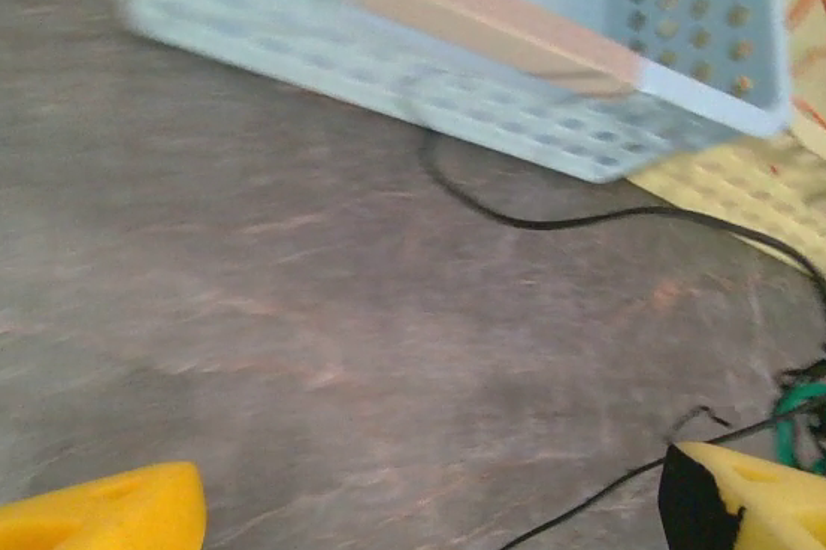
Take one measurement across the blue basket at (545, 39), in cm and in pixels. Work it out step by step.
Actual size ≈ 20.6 cm
Edges: (157, 39), (784, 39)
Size in pixels = 784 − 157 = 627 px
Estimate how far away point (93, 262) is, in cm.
17.0
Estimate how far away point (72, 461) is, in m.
0.157
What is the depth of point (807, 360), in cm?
29.4
